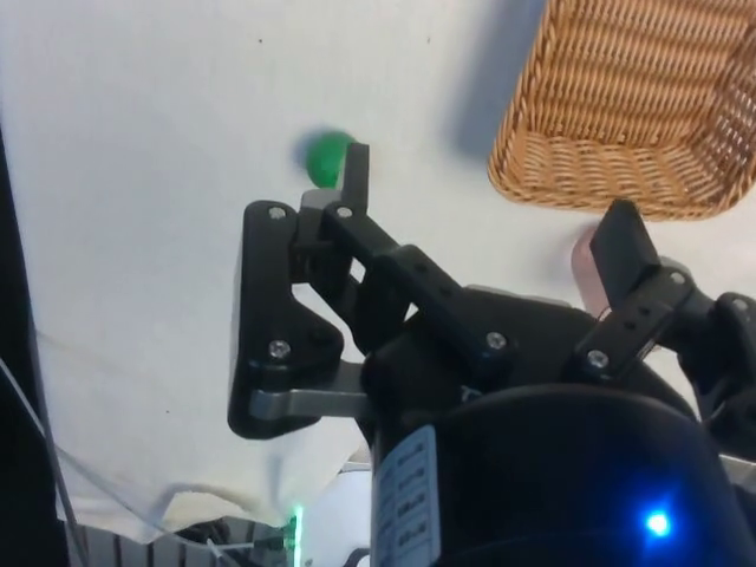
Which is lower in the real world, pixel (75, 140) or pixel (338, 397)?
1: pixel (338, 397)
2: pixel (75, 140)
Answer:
2
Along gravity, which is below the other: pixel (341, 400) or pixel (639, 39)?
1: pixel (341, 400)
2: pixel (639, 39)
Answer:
2
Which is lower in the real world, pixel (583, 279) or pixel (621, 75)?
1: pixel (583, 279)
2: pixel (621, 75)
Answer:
2
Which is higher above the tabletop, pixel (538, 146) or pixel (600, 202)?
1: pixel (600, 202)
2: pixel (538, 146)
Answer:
1
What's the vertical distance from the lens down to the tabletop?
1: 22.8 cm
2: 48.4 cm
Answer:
2
